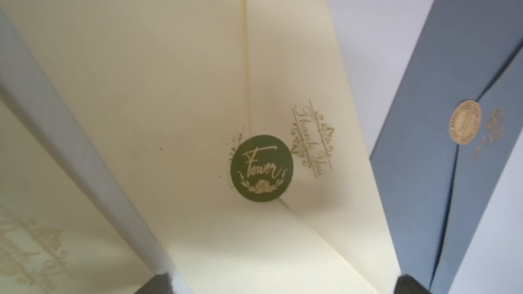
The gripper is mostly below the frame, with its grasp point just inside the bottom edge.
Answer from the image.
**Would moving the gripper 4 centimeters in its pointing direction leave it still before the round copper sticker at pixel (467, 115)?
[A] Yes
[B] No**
[A] Yes

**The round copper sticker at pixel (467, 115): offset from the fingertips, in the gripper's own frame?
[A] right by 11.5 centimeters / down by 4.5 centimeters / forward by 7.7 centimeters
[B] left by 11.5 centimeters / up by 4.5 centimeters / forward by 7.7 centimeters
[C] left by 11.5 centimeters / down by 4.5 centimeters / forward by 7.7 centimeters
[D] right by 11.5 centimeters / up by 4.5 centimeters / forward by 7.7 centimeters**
[D] right by 11.5 centimeters / up by 4.5 centimeters / forward by 7.7 centimeters

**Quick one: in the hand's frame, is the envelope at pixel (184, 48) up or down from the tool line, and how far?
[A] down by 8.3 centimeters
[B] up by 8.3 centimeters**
[B] up by 8.3 centimeters

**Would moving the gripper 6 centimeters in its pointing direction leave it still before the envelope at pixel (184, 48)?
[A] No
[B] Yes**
[A] No

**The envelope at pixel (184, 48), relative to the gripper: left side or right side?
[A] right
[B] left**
[B] left

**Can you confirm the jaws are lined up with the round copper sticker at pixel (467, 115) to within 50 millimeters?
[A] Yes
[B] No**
[B] No

